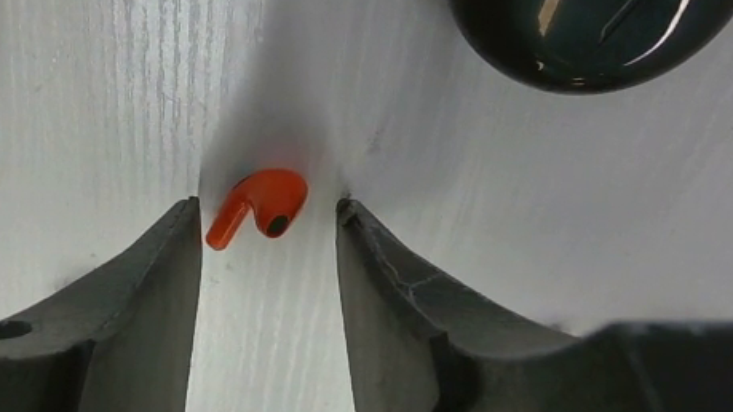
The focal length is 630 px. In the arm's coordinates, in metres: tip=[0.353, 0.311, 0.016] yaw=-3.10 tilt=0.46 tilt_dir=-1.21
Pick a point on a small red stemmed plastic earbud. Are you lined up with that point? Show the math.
Small red stemmed plastic earbud: at (273, 194)
Spot straight below the gripper: (268, 211)
Offset right in the picture ≈ 0.001 m
Offset up in the picture ≈ 0.004 m
Picture right, in the arm's axes = (cos(yaw), sin(yaw)) = (cos(-3.10), sin(-3.10)) = (-0.999, -0.042)
Picture up, in the arm's axes = (-sin(yaw), cos(yaw)) = (0.042, -0.999)
Move = offset right * picture right + offset up * picture up = 0.001 * (-0.999, -0.042) + 0.004 * (0.042, -0.999) = (-0.001, -0.004) m
Target = tip + move = (0.353, 0.311) + (-0.001, -0.004) = (0.352, 0.307) m
Length of the move = sqrt((-0.001)^2 + (-0.004)^2) = 0.004 m
Lined up (within 0.02 m)? 0.004 < 0.02, so yes
